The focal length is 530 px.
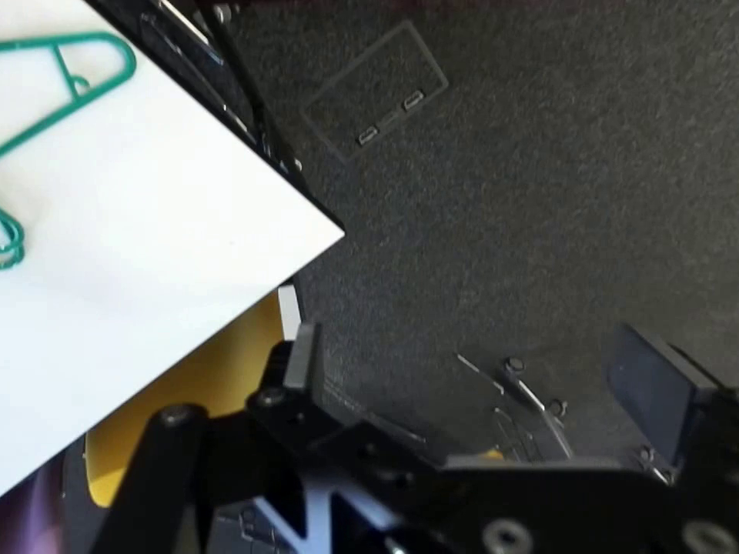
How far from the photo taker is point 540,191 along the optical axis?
167.5 centimetres

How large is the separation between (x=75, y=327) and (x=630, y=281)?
1.989 m

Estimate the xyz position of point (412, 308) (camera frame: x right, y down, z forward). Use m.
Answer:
(0.156, 0.113, 1.907)

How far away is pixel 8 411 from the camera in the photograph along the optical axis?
2.416ft

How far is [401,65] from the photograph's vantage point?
1.306 metres

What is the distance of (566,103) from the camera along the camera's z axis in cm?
148.4

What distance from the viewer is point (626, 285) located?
6.878ft

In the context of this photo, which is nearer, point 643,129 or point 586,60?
point 586,60

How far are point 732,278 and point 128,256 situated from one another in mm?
2409

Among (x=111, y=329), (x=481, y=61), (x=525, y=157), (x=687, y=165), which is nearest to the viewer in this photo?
(x=111, y=329)

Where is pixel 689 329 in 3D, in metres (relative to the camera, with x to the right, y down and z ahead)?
(1.442, 0.238, 2.409)

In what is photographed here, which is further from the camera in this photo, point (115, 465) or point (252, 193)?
point (115, 465)

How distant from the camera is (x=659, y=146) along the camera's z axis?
5.460 feet

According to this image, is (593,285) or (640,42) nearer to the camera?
(640,42)

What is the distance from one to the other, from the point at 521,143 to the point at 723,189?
2.800 feet

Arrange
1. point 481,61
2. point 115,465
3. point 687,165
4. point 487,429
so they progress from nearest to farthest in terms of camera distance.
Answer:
point 115,465
point 481,61
point 687,165
point 487,429

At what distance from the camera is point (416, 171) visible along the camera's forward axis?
151.8 centimetres

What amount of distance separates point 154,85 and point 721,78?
5.461 ft

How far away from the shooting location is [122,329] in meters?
0.684

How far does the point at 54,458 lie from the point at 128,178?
81.0cm

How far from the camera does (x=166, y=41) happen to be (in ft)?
3.568

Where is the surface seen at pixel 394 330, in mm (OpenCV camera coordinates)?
(92, 200, 1970)

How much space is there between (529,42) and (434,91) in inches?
10.32
